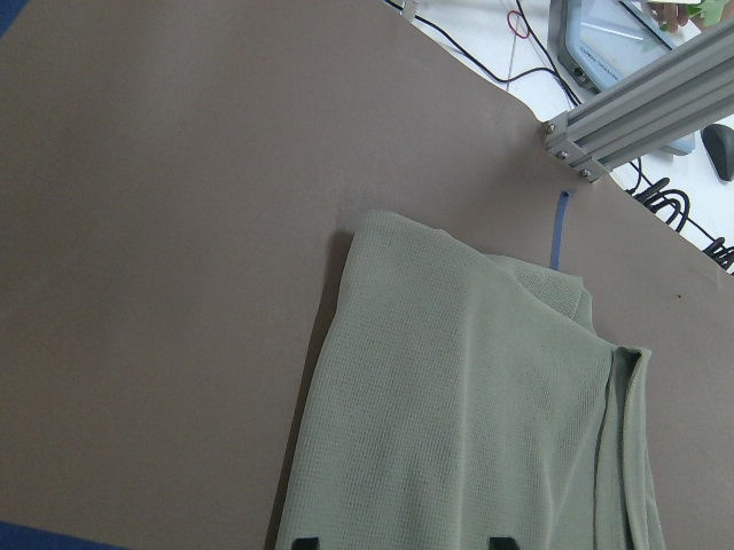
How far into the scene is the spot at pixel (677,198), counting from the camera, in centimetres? 68.8
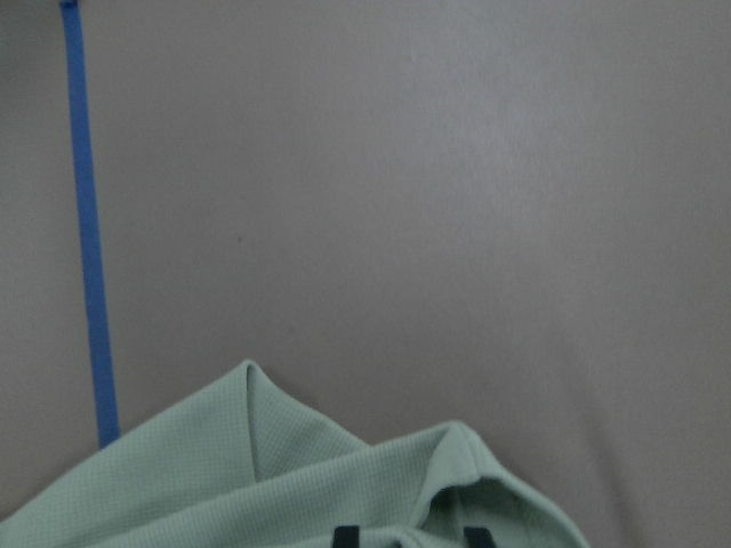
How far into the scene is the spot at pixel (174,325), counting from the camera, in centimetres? 24.6
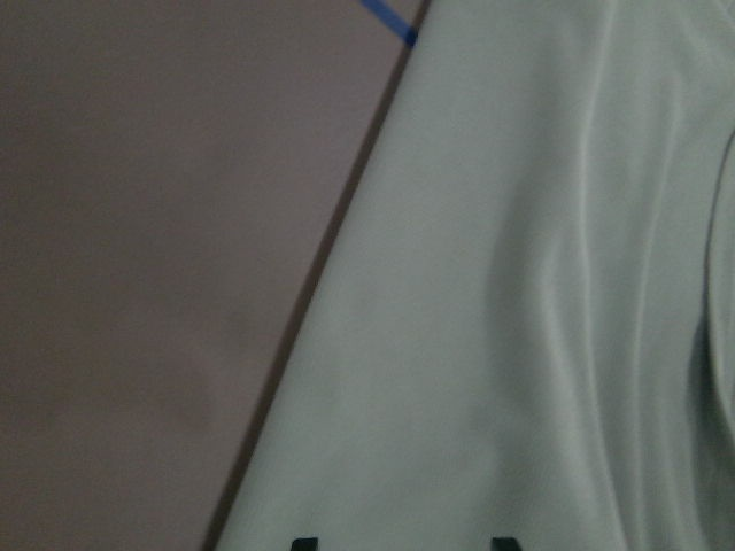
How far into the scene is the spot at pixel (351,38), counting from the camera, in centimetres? 24.1
